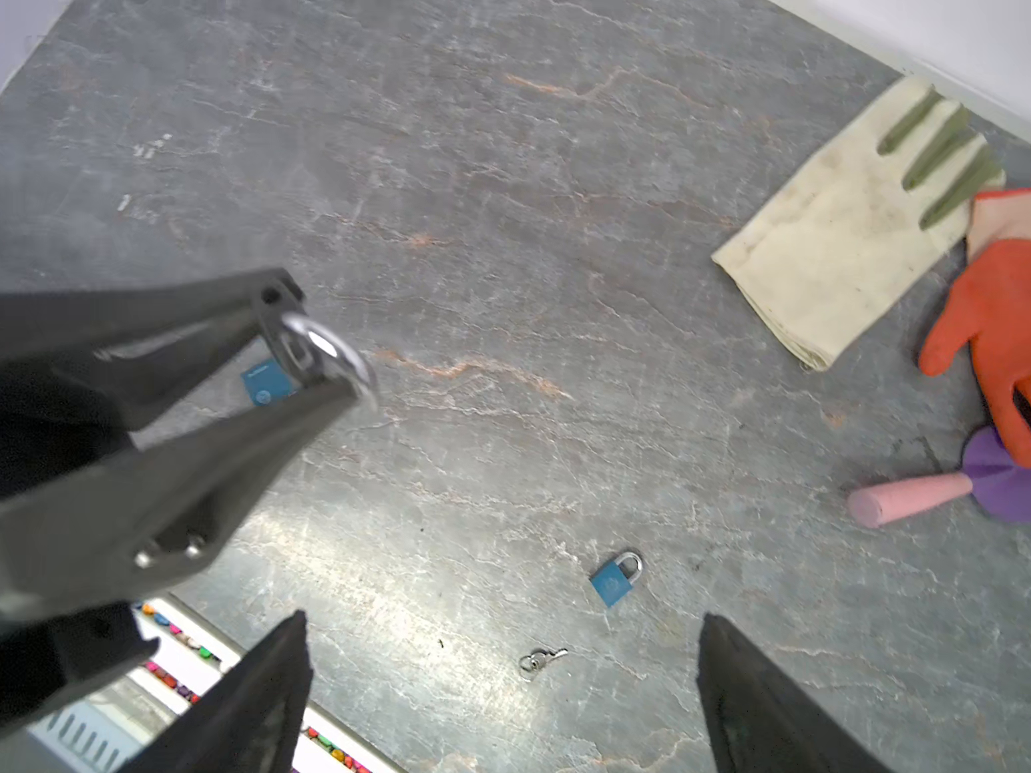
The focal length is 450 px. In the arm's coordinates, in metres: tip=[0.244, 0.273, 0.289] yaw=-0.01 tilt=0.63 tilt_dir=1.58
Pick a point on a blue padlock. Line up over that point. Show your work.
Blue padlock: at (613, 582)
Going straight down, the gripper lands at: (503, 509)
Error right in the image ≈ 0.086 m
Error up in the image ≈ -0.051 m
Image right, in the arm's axes = (cos(yaw), sin(yaw)) = (cos(-0.01), sin(-0.01)) = (1.000, -0.010)
Image up, in the arm's axes = (-sin(yaw), cos(yaw)) = (0.010, 1.000)
Move = error right × image right + error up × image up = 0.086 × (1.000, -0.010) + (-0.051) × (0.010, 1.000) = (0.085, -0.052) m
Target = tip + move = (0.244, 0.273) + (0.085, -0.052) = (0.329, 0.221) m
Length of the move = √(0.085² + (-0.052)²) = 0.100 m
Lined up before moving (within 0.02 m)? 0.100 ≥ 0.02, so no
